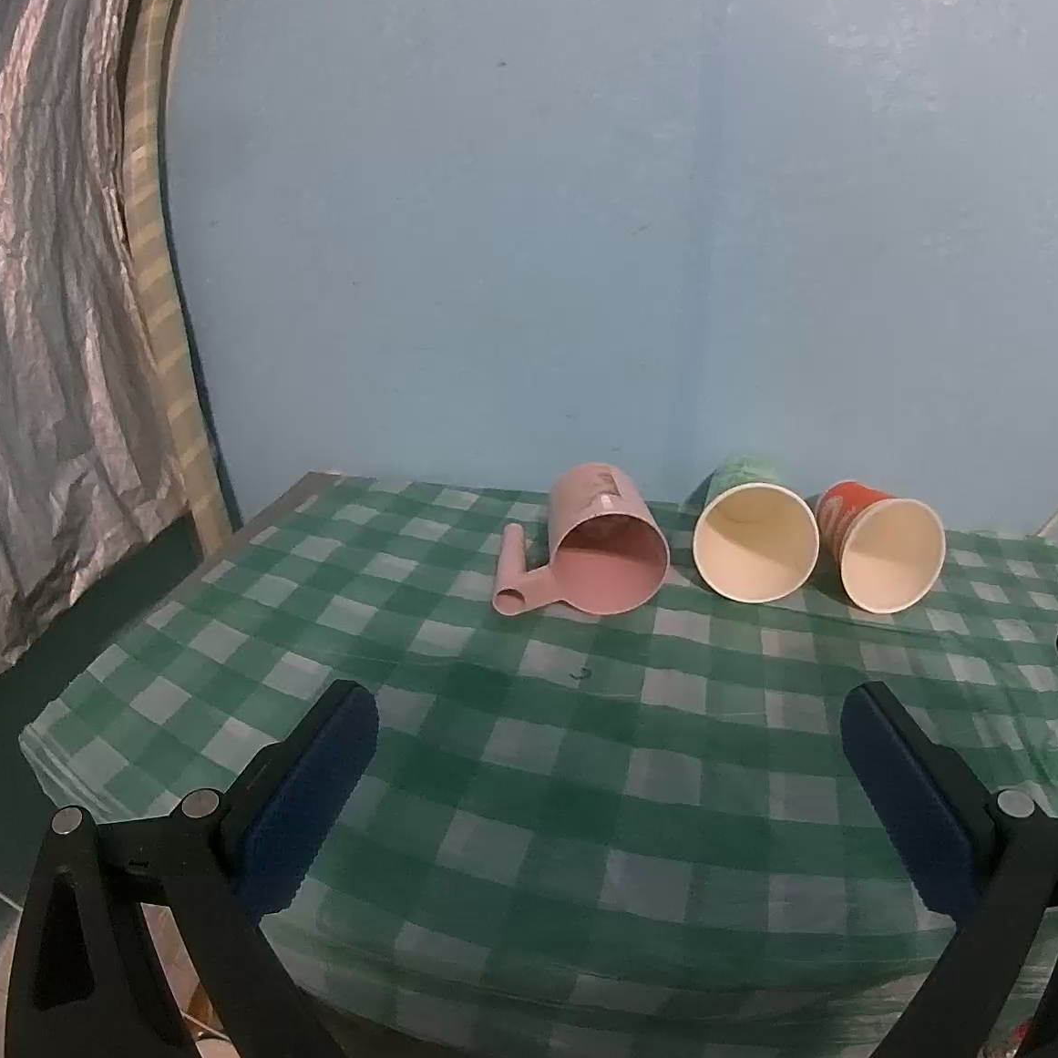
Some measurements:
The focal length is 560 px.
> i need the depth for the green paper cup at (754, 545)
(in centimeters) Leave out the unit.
38.9
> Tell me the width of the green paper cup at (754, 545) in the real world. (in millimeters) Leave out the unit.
83
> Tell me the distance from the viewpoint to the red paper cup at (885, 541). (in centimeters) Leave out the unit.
37.3
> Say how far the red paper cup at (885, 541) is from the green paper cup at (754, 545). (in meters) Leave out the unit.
0.100
